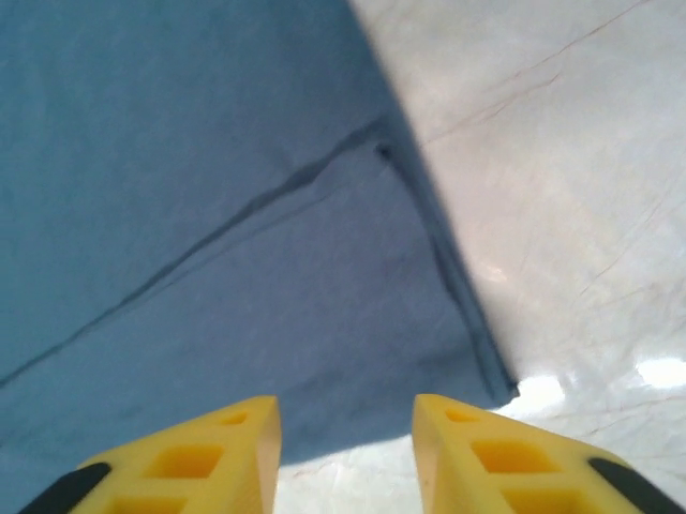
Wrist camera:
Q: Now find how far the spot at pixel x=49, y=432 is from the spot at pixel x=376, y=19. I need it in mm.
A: About 306 mm apart.
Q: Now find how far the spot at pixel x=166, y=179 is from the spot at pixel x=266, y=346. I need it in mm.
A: About 88 mm apart.
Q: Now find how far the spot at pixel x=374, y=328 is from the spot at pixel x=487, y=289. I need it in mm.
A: About 48 mm apart.
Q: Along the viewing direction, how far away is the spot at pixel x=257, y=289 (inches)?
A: 7 in, roughly.
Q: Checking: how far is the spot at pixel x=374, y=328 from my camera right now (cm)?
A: That's 18 cm.
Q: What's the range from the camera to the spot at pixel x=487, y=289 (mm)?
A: The spot at pixel x=487, y=289 sits about 157 mm away.
